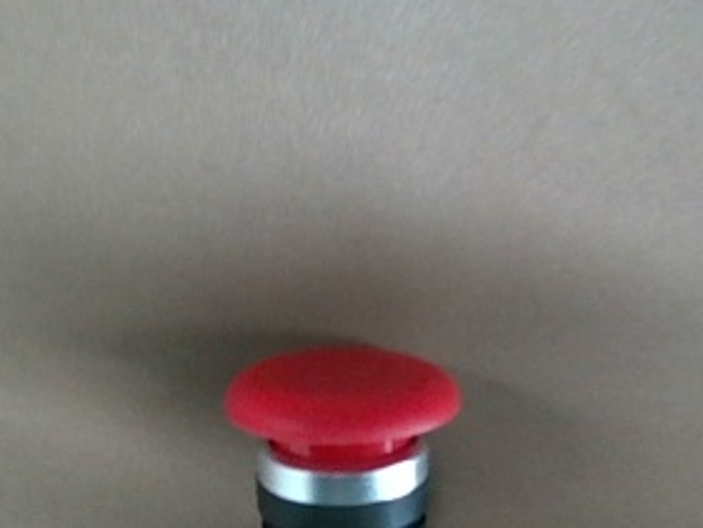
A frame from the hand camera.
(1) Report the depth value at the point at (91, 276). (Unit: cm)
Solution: 18.1 centimetres
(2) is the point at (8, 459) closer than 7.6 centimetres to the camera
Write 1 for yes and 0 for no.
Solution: 0
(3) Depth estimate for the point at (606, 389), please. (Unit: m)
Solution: 0.178 metres
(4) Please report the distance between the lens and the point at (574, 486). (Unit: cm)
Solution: 18.1 centimetres
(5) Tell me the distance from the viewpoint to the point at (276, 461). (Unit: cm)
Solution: 15.8 centimetres
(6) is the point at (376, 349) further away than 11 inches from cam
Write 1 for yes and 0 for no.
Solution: 0
